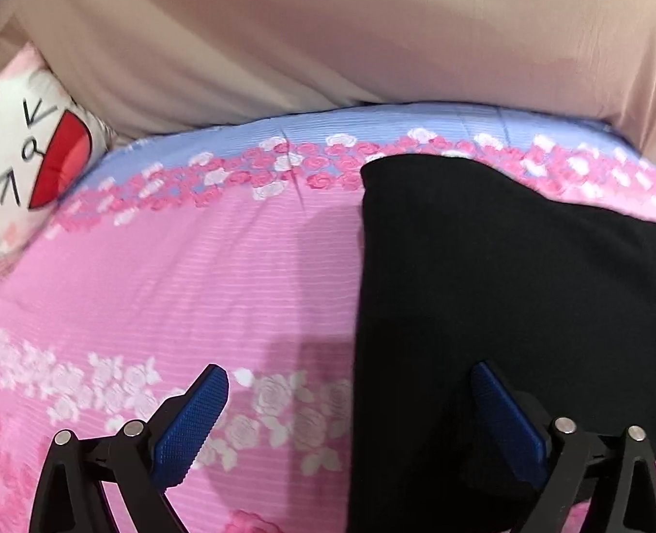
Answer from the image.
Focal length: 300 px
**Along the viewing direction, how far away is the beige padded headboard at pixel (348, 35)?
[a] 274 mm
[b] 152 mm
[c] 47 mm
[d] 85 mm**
[a] 274 mm

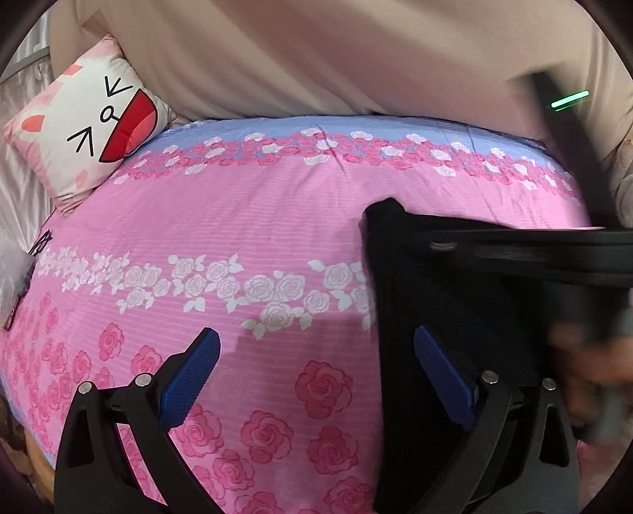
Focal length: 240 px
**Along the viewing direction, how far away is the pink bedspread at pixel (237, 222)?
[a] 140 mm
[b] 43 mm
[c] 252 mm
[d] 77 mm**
[c] 252 mm

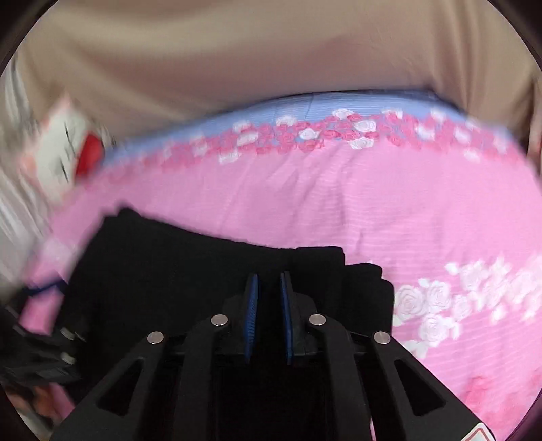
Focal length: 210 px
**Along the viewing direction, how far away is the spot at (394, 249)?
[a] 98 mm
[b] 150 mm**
[b] 150 mm

